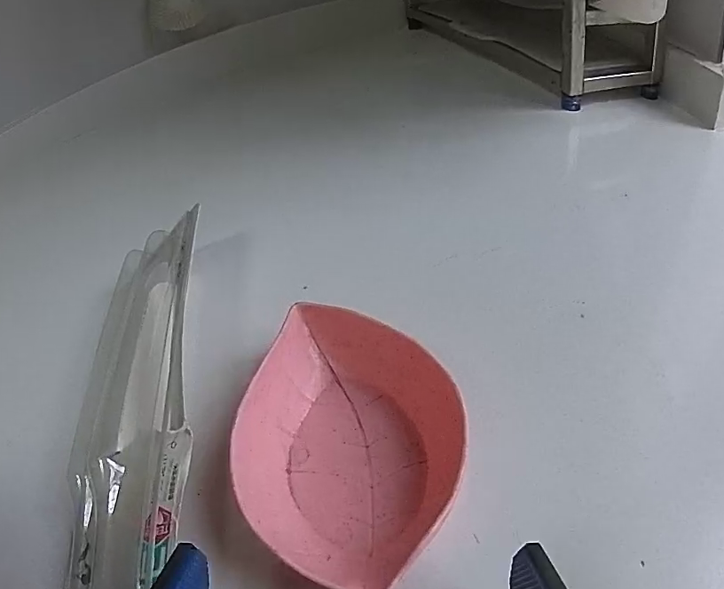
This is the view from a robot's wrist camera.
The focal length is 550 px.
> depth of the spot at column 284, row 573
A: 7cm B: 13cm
B: 13cm
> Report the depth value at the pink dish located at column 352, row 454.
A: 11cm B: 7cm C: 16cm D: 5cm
C: 16cm
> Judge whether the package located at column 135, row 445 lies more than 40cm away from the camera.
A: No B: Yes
A: No
